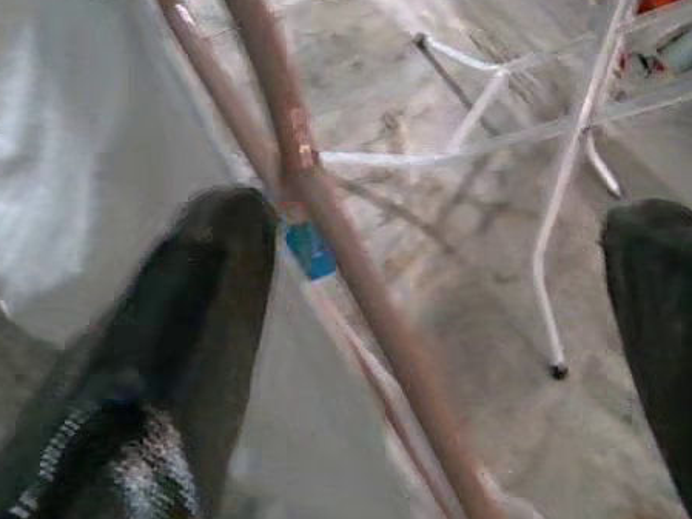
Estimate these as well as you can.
For point [530, 381] and point [478, 171], which is farther from the camera?
Point [478, 171]

For point [410, 90] and point [187, 281], which is farther from the camera?
Point [410, 90]

For point [495, 228] and point [587, 472], which is farther from the camera?
Point [495, 228]

Give me the range from the camera to point [370, 207].
Approx. 111.6cm

How far would I have to move to get from point [187, 281] to point [410, 90] in a straight line?
Approx. 128.7cm

If you measured straight from point [587, 472] to point [495, 228] with a ruler, what would you get?
Approx. 46.2cm

